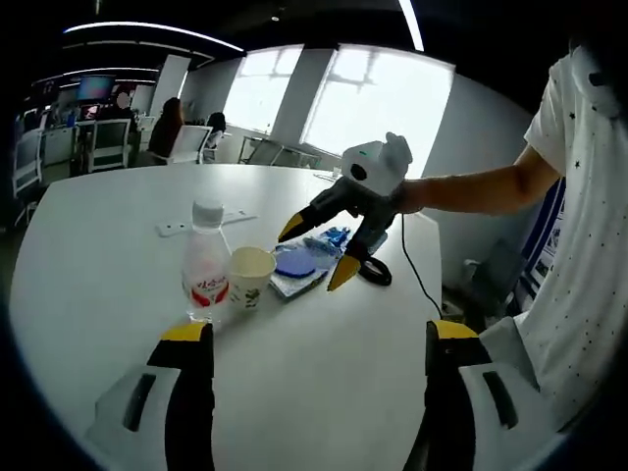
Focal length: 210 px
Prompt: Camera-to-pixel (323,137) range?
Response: around 2696 millimetres

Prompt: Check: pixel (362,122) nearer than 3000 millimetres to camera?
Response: yes

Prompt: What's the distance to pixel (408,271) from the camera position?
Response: around 600 millimetres

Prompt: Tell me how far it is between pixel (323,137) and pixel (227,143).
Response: around 2057 millimetres

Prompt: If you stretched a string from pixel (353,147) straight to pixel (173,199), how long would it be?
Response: around 547 millimetres

